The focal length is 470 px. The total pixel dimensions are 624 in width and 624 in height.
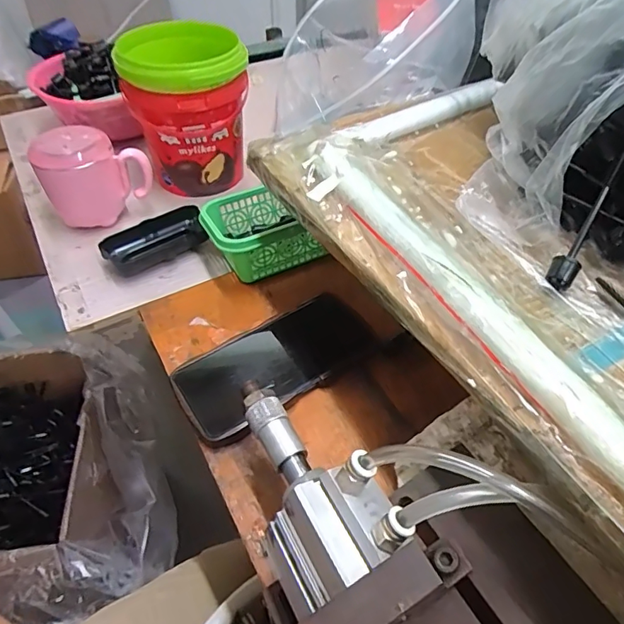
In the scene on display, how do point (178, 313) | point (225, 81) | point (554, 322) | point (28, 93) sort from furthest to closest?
point (28, 93), point (225, 81), point (178, 313), point (554, 322)

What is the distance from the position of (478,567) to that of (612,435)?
11.0 centimetres

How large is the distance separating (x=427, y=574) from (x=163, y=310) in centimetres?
32.8

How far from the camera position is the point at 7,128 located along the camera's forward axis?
25.97 inches

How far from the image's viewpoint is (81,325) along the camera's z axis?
0.44m

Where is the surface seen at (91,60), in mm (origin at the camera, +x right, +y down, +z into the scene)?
(-284, -323, 604)

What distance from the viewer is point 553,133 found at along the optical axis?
26.1cm

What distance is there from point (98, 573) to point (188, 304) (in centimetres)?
37.1

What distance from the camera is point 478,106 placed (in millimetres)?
407

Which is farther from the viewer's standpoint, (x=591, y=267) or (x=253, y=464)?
(x=253, y=464)

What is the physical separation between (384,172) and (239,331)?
0.606ft

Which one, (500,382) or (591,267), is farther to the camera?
(591,267)

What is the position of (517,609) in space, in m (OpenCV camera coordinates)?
(0.104, 0.151, 0.237)

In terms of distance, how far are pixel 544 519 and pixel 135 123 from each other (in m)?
0.62

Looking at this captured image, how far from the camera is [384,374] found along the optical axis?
38.5 centimetres

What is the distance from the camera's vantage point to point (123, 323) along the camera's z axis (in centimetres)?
131.4

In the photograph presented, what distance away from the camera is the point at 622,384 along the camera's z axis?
0.23 metres

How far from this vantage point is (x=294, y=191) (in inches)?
13.34

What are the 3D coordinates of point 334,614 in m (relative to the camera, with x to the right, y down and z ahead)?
(0.009, 0.127, 0.196)

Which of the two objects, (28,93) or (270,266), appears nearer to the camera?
(270,266)

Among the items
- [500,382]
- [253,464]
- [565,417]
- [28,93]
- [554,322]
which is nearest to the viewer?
[565,417]

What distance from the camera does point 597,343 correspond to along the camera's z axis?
243 millimetres

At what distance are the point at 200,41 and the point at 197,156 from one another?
146 millimetres
